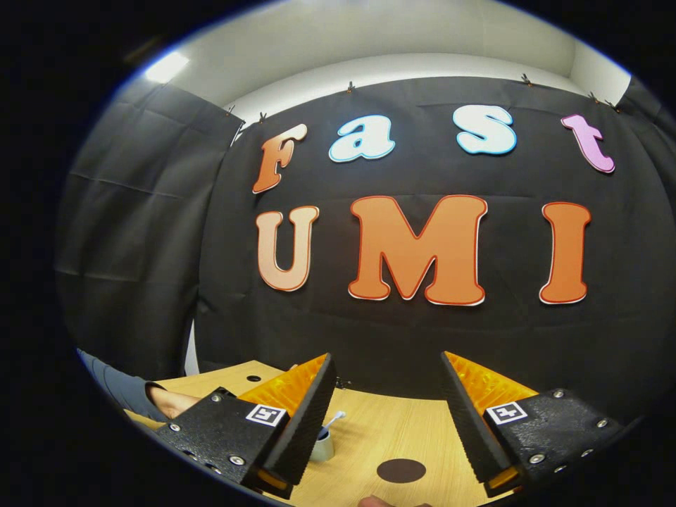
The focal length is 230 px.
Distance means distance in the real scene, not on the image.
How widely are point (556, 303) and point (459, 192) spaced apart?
1.385ft

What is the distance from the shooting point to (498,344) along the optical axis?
0.415m

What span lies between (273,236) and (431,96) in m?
0.901

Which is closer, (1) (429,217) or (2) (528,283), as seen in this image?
(2) (528,283)

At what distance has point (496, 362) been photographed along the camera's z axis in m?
0.409

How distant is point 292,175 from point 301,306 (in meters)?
0.601

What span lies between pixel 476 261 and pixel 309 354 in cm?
64.5

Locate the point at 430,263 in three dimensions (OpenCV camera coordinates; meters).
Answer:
(0.231, 0.027, 0.533)

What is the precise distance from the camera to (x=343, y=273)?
687mm

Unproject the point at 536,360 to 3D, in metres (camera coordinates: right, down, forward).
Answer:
(0.492, 0.319, 0.348)

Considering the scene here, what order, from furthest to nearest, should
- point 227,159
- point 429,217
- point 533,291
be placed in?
point 227,159
point 429,217
point 533,291

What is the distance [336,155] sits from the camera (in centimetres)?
80.6

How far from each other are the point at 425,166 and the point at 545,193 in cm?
36.2

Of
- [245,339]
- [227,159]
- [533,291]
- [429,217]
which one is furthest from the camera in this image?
[227,159]

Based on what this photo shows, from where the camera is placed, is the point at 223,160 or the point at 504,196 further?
the point at 223,160

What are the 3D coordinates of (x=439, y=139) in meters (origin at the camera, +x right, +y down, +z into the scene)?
(0.300, -0.421, 0.582)

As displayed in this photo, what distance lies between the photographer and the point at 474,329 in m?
0.456

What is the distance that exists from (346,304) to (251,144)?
4.060ft

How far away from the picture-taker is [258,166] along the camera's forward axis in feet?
3.542

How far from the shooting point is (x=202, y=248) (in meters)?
1.142

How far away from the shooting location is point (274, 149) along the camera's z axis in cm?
106.8

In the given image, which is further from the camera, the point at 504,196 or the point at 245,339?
the point at 245,339

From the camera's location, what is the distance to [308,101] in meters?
1.138
